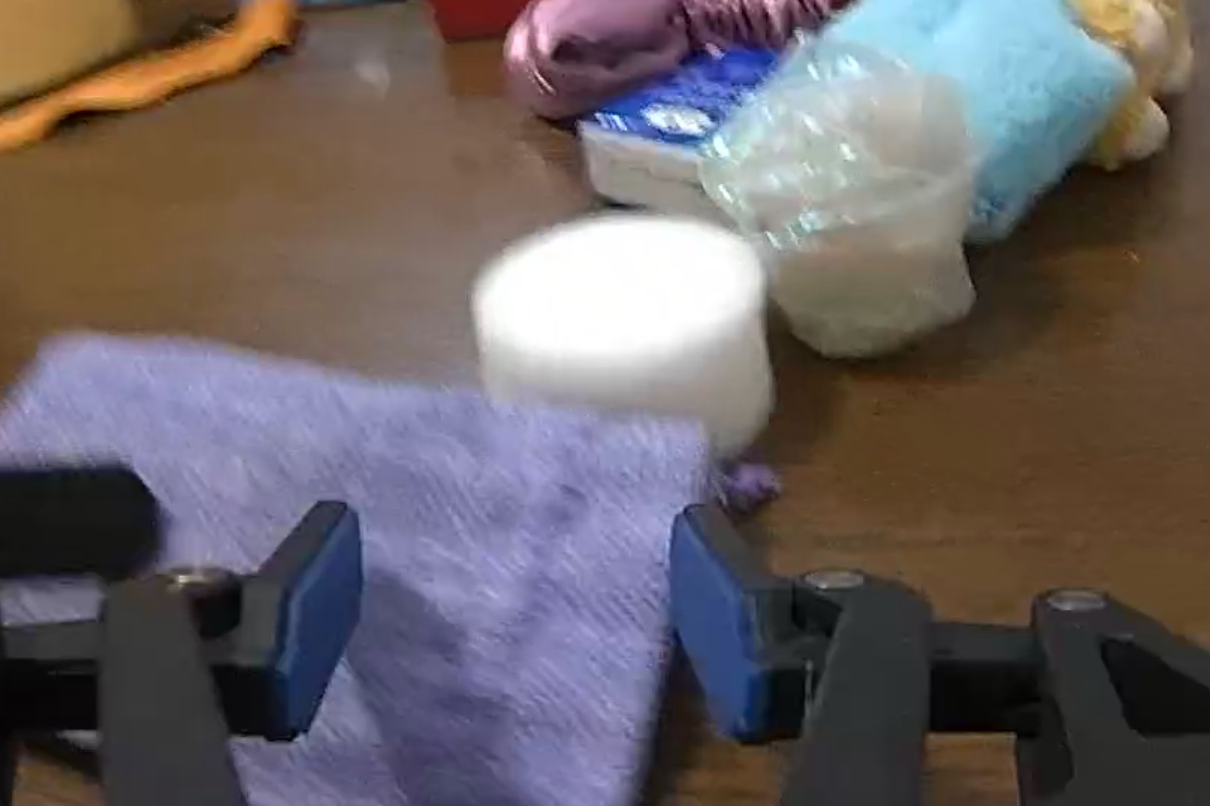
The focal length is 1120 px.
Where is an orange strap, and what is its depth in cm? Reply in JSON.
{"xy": [178, 69], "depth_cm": 53.0}
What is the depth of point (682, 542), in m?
0.120
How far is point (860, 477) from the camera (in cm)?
20.3
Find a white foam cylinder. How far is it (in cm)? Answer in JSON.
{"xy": [628, 325], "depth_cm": 20.7}
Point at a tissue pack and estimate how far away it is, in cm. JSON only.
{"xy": [666, 115], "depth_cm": 30.5}
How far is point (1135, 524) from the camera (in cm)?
17.6
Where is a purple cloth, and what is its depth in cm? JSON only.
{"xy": [501, 564], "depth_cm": 15.1}
